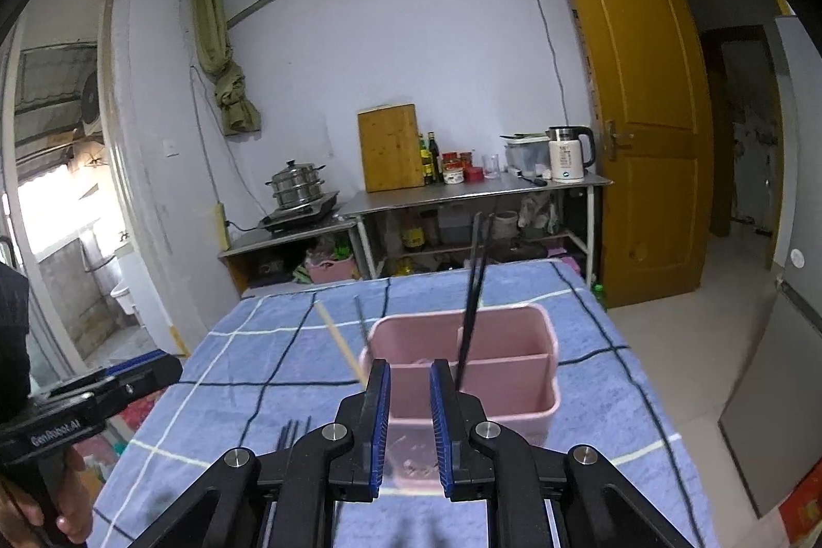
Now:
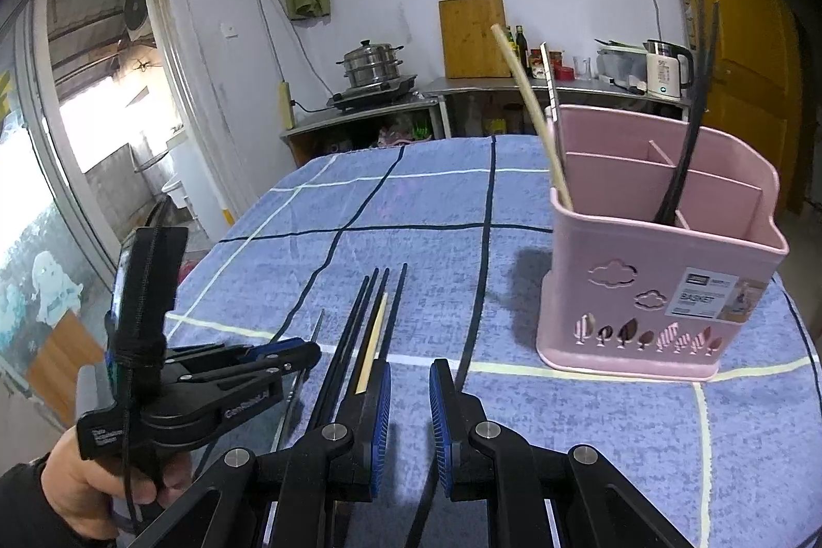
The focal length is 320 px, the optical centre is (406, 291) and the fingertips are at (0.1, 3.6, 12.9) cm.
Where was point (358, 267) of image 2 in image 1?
[278, 417]
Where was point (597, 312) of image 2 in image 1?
[413, 460]
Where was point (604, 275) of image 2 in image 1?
[408, 442]
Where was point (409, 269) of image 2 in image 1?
[312, 420]
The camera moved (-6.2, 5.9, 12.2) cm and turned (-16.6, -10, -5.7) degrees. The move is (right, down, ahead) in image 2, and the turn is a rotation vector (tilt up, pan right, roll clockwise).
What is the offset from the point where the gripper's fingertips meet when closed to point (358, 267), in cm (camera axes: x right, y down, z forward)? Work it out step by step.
Same point in image 1: (278, 417)
Lens distortion: too large to triangulate
Depth ≈ 30.7 cm
Right of the camera = (x - centre x) * depth / focal length = (358 - 406) * 30.7 / 320 = -4.6 cm
Down from the camera = (y - centre y) * depth / focal length = (267 - 291) * 30.7 / 320 = -2.3 cm
Offset = (right, down, depth) - fingertips = (-4.6, -2.3, 30.7) - (0.1, 3.6, 12.9) = (-4.7, -5.9, 17.8) cm
Between the fingers? no
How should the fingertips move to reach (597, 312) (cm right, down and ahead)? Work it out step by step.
Same point in image 1: (413, 460)
Lens distortion: too large to triangulate
Depth ≈ 15.0 cm
Right of the camera ≈ 10.3 cm
Down from the camera ≈ 1.1 cm
Offset = (right, down, depth) - fingertips = (10.3, 1.1, 15.0) - (0.1, 3.6, 12.9) = (10.2, -2.5, 2.1) cm
Between the fingers? no
